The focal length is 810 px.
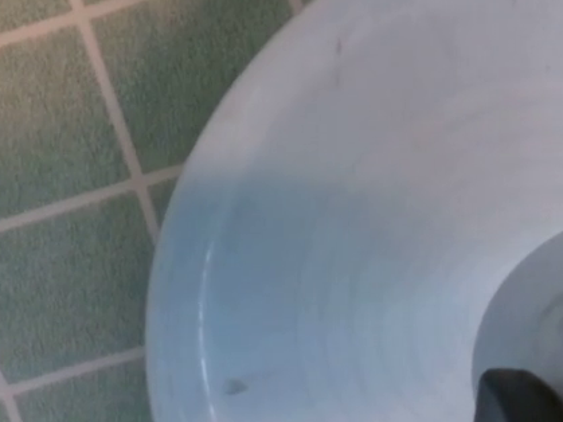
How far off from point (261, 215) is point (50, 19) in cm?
6.3

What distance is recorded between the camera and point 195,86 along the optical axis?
0.18m

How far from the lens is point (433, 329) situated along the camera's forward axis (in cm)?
19.9

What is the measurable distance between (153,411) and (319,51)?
0.294 ft

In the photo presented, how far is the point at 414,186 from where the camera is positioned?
0.631ft

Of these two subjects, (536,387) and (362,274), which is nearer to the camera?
(536,387)

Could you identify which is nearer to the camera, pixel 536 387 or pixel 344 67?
pixel 536 387

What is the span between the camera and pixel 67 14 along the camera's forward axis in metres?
0.18

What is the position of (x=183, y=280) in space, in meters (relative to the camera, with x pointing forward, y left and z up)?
(0.186, 0.022, -0.016)

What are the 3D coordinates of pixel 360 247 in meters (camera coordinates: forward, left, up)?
(0.194, -0.019, -0.009)

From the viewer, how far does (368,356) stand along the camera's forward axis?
198 millimetres

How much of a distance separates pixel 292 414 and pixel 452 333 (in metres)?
0.04

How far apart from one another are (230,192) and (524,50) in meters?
0.07

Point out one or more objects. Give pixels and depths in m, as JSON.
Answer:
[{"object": "plate", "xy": [320, 231], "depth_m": 0.192}]

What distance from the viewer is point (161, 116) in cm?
18.2

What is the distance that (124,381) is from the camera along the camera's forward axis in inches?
7.51

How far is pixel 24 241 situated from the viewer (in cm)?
18.3
